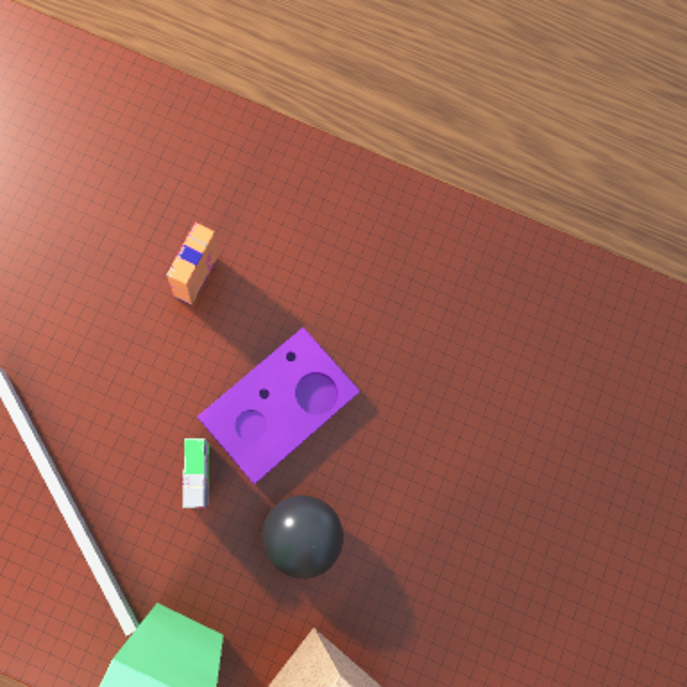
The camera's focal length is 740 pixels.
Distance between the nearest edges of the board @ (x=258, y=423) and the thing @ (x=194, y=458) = 0.7 cm
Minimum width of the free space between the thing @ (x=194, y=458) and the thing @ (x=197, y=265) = 12.6 cm
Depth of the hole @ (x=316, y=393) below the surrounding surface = 1.1 cm
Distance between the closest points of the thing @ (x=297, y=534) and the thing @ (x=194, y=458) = 5.0 cm
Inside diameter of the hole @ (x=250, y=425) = 2.7 cm
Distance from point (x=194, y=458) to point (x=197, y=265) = 16.0 cm
